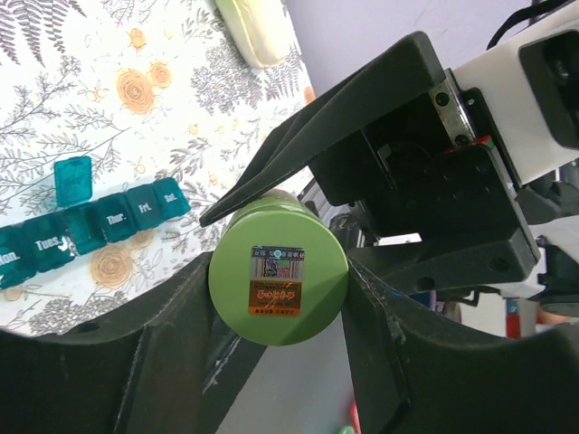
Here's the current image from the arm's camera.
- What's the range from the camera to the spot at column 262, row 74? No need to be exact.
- Relative to the camera, the spot at column 262, row 74 sits at a depth of 53 centimeters.
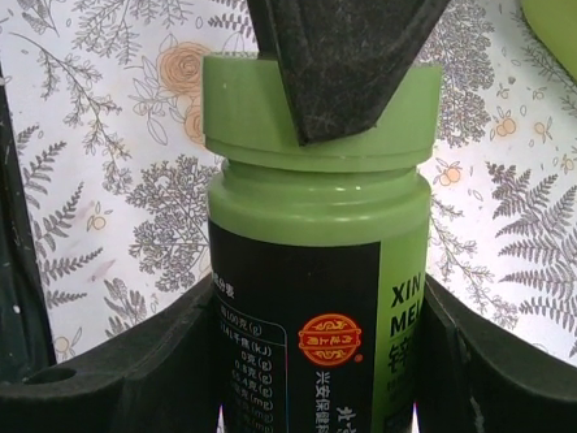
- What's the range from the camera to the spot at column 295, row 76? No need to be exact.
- Relative to the camera, the spot at column 295, row 76 sits at a depth of 8 centimeters.
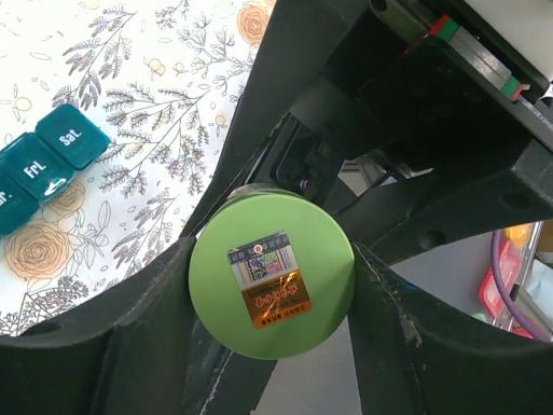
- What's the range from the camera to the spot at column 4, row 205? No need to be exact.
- Relative to the camera, the spot at column 4, row 205 sits at a depth of 25 centimeters.
